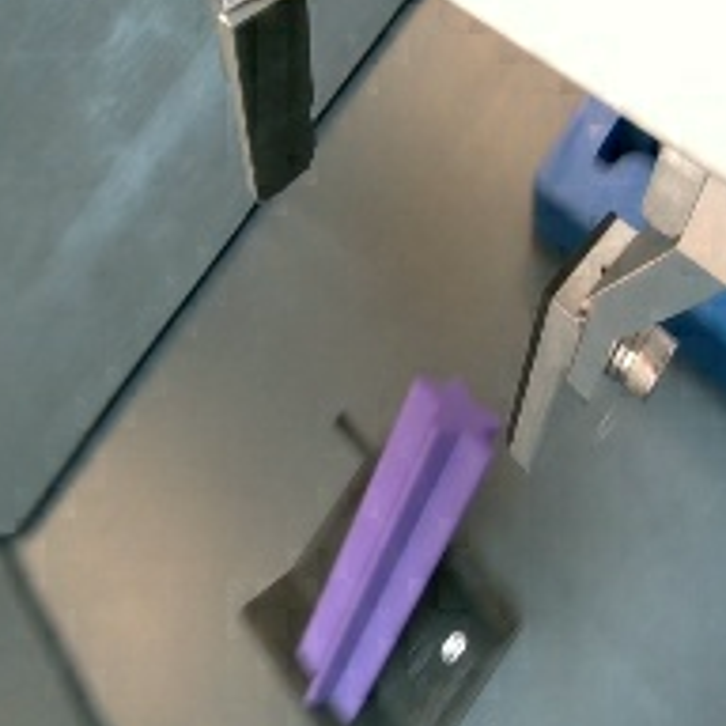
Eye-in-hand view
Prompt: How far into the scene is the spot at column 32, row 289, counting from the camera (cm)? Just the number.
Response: 40.5

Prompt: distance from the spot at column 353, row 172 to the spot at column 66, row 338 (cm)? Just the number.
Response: 22.2

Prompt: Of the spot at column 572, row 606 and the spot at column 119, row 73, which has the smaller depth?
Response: spot at column 572, row 606

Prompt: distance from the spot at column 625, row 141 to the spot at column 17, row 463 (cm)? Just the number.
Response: 43.7

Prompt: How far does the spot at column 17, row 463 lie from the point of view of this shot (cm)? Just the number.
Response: 41.8

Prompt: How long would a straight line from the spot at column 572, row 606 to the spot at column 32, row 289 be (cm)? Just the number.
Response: 38.1

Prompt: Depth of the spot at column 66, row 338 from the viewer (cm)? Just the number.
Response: 41.6

